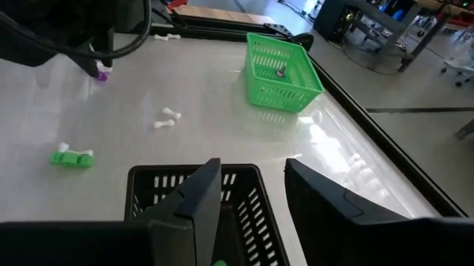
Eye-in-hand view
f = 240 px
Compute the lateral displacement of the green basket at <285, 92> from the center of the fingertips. 6.3 cm to the right
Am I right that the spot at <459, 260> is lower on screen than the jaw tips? Yes
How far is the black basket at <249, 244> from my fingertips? 13.2 cm
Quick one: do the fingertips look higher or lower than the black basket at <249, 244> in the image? Higher
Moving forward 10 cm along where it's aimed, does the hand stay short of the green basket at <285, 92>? Yes
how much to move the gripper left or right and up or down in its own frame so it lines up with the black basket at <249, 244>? 0.1 cm to the right / 11.3 cm down
